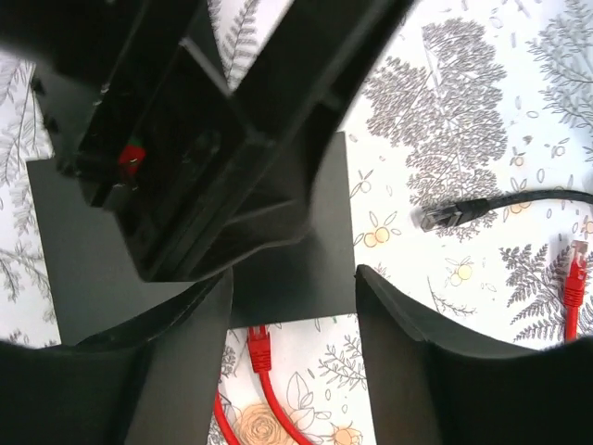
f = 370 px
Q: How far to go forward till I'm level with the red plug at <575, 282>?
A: About 1.6 in, forward only.
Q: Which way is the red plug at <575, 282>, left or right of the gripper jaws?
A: Should be right.
